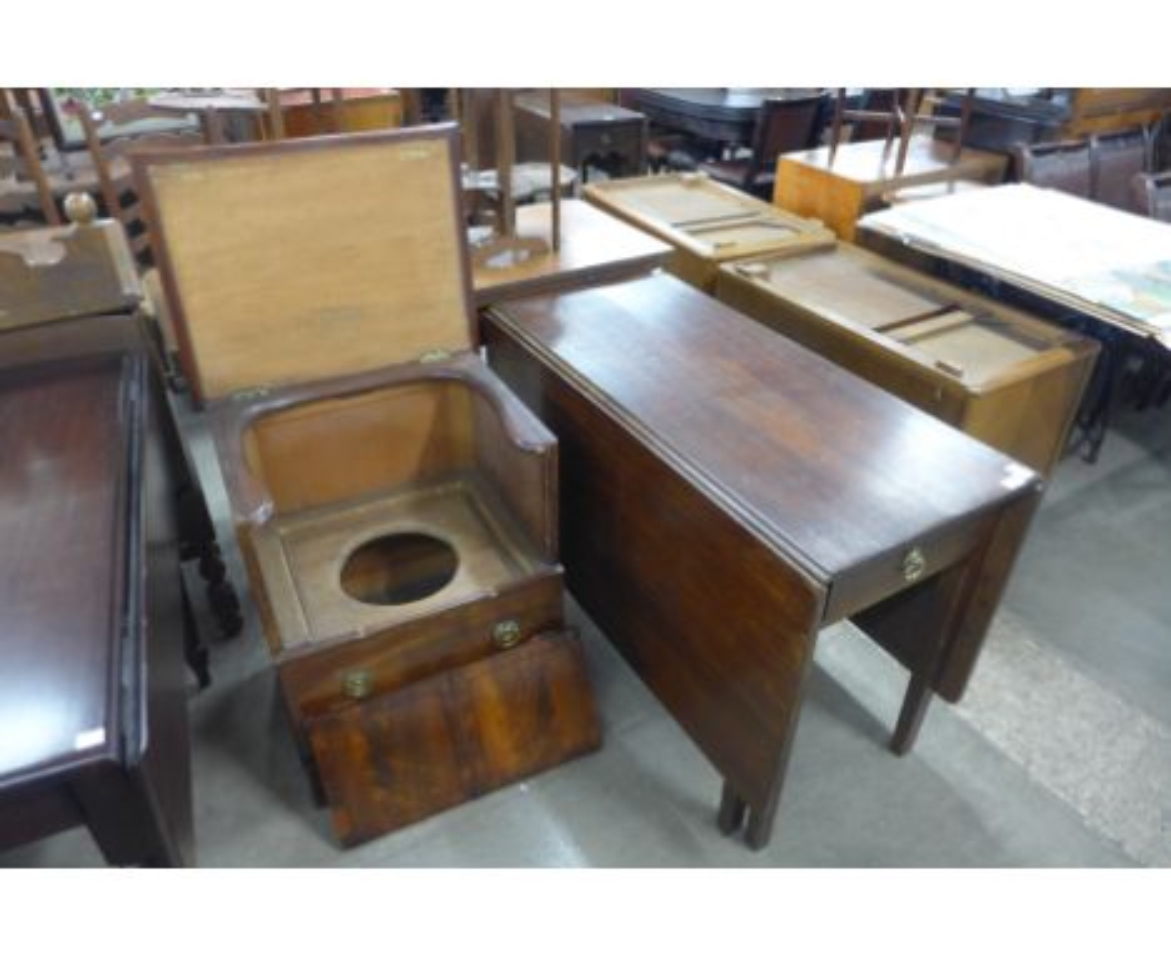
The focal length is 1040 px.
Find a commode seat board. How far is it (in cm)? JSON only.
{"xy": [366, 521], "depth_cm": 179.9}
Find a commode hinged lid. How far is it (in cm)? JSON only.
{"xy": [311, 256], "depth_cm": 162.8}
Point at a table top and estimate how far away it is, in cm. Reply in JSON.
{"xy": [764, 421], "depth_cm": 153.3}
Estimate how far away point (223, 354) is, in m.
1.621
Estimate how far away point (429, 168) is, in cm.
166.7
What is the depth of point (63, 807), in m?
1.068
